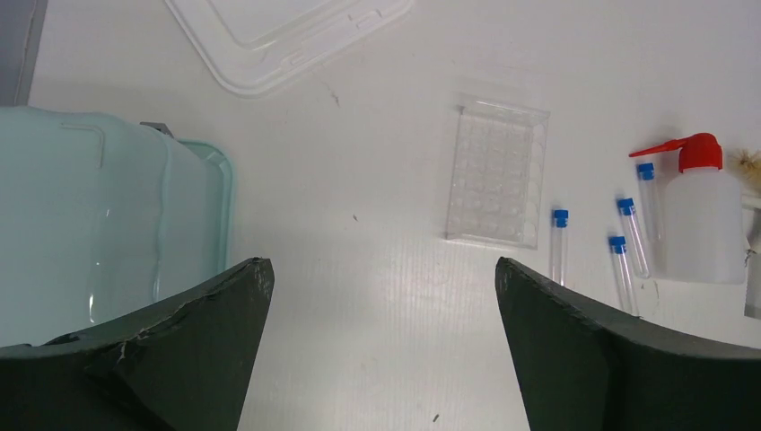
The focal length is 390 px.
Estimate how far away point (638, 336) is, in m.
0.07
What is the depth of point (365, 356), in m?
0.35
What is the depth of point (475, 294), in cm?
37.3
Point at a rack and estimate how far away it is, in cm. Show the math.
Position in the image: (497, 173)
Edge pixels: (490, 242), (505, 104)
Apparent span = sqrt((505 - 490)^2 + (242 - 104)^2) = 139 px
Physical span: about 14.2 cm
Distance from the camera = focal length * physical span / apparent span = 390 * 14.2 / 139 = 39.8 cm
